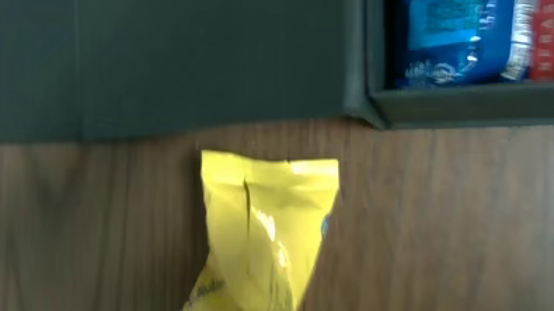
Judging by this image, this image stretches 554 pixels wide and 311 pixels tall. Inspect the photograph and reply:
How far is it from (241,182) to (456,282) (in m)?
0.103

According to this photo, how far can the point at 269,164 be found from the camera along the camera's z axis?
0.203m

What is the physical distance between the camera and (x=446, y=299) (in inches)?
8.07

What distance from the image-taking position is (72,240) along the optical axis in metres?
0.260

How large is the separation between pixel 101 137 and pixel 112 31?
5.7cm

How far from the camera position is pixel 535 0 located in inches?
6.78

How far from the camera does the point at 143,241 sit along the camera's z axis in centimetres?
24.7

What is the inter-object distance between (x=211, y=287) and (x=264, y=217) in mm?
49

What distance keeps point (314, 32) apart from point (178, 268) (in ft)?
0.495

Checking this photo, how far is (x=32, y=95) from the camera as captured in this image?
0.880 ft

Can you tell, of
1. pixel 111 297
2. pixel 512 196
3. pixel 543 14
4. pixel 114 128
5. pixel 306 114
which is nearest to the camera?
pixel 306 114

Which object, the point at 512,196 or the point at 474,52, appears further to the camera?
the point at 512,196

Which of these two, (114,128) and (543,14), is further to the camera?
(114,128)

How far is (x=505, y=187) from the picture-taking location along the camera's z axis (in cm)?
20.0

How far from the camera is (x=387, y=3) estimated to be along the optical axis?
17.7cm

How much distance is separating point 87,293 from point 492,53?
23.7 cm

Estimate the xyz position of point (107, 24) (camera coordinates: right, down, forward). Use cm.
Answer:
(-9.0, -7.0, 23.8)

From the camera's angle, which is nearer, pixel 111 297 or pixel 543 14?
pixel 543 14

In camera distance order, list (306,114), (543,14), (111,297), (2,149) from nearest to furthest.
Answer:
(306,114) → (543,14) → (111,297) → (2,149)

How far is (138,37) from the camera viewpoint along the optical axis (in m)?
0.215

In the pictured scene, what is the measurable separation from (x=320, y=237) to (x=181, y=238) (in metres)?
0.078

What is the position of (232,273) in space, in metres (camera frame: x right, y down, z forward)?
(-0.021, 0.055, 0.208)

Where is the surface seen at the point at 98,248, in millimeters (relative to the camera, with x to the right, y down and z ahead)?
(-105, 55, 254)
